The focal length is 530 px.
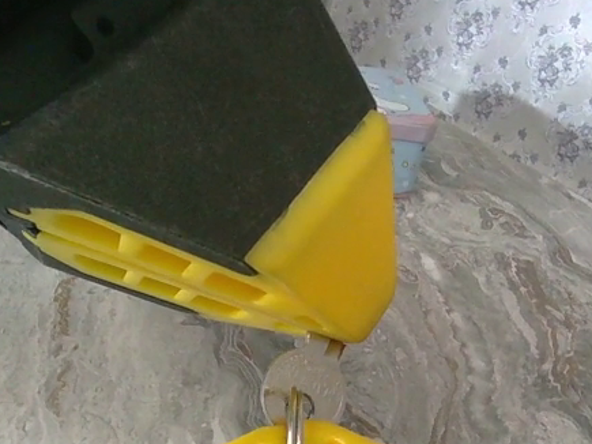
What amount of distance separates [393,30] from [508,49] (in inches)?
6.58

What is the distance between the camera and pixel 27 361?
28.3cm

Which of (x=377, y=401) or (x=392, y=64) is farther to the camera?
(x=392, y=64)

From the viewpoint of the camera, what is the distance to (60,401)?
267 mm

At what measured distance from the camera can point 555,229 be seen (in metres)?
0.494

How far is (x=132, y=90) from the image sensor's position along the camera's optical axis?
0.057 m

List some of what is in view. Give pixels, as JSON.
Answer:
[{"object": "key", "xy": [301, 386]}]

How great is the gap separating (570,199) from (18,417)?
20.70 inches

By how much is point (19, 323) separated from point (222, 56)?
297mm

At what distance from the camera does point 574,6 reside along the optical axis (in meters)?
0.537

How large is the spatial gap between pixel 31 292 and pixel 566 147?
52.5 centimetres

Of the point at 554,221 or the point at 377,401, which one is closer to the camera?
the point at 377,401

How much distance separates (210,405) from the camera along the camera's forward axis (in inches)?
11.06

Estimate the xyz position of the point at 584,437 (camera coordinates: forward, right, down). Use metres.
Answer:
(0.305, 0.169, 0.127)

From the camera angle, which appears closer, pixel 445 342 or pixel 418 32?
pixel 445 342

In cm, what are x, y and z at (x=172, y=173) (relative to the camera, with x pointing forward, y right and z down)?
(5.8, -1.4, -0.5)

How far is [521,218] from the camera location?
0.501 metres

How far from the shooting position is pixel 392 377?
0.318 metres
